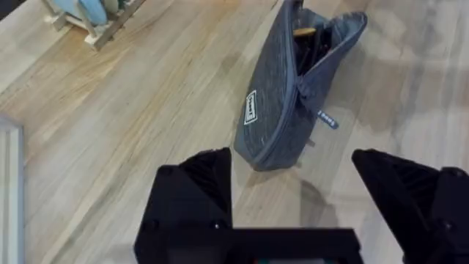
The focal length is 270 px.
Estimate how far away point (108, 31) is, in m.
0.367
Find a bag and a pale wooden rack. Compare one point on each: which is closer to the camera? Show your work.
Bag: pixel (283, 101), depth ≈ 25.3 cm
Pale wooden rack: pixel (100, 33), depth ≈ 35.8 cm
Compare the depths: 25.3 < 35.8
Closer: bag
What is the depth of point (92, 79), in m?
0.347
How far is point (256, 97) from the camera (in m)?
0.298
